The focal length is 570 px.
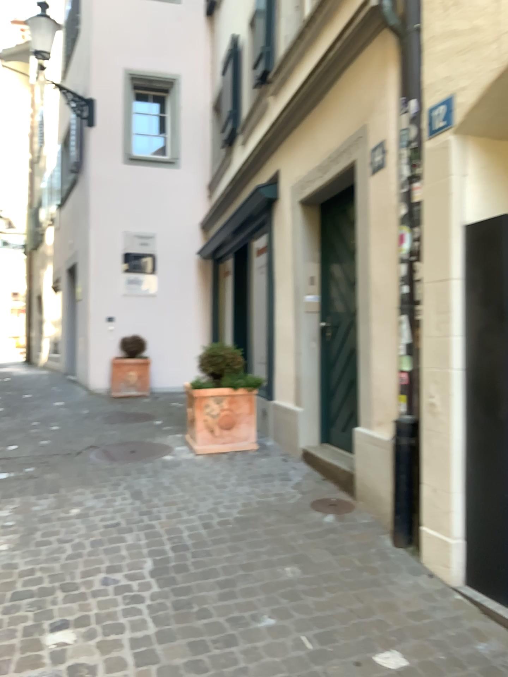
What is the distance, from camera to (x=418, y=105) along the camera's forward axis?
2.96 meters

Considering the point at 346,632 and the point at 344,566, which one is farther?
the point at 344,566

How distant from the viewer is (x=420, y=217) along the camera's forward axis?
2934 millimetres

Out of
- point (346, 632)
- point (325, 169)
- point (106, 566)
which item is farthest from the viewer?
point (325, 169)

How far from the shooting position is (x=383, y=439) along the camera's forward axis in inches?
130

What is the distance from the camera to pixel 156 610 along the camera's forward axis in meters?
2.43

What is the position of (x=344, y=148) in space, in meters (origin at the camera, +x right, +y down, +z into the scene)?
(0.61, -1.29, 3.89)

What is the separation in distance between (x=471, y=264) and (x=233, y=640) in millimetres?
1927

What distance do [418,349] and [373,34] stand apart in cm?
192

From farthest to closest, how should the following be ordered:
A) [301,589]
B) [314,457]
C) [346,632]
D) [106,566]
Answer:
1. [314,457]
2. [106,566]
3. [301,589]
4. [346,632]

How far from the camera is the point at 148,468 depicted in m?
4.43

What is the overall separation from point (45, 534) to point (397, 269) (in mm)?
2463

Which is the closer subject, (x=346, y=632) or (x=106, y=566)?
(x=346, y=632)

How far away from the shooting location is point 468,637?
7.56 feet

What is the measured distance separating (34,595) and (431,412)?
2.05 metres

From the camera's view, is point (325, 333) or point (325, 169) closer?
point (325, 169)

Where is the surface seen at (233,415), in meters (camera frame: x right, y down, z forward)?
(-0.19, 0.68, 4.92)

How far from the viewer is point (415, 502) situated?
3037mm

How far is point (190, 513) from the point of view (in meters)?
3.49

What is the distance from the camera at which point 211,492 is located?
3.88m

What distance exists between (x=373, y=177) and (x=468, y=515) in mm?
1977

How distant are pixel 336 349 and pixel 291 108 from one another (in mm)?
1966

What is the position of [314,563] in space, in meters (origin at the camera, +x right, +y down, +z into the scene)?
(0.30, 1.14, 2.87)
